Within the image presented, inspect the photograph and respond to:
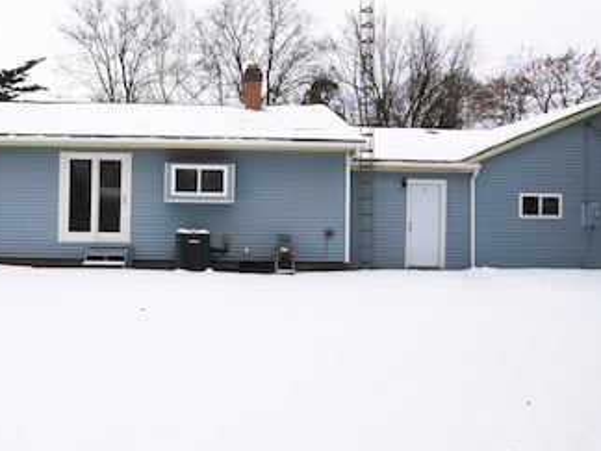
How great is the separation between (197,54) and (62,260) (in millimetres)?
17339

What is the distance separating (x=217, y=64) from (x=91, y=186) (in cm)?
1629

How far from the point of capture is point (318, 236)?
11781 mm

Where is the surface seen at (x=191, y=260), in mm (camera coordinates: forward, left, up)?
(10747, 2340, -744)

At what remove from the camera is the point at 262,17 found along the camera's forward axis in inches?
1002

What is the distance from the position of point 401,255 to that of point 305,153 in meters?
3.65

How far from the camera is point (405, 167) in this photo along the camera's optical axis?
42.5 feet

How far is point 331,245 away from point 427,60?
755 inches

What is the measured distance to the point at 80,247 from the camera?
35.2ft

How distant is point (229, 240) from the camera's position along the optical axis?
11288mm

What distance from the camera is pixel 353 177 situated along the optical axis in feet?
41.8

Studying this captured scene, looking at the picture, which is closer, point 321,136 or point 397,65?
point 321,136

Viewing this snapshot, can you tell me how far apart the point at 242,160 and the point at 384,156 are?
12.5ft

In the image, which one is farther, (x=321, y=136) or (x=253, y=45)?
(x=253, y=45)

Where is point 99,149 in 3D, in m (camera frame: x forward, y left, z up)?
(10.61, 4.45, 1.68)

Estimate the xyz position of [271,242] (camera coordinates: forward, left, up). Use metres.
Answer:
(11.52, 0.69, -0.35)

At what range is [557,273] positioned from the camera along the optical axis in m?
13.0

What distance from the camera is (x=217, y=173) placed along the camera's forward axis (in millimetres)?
10912

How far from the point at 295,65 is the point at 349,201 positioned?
52.1ft

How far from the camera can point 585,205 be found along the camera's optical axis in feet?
45.1
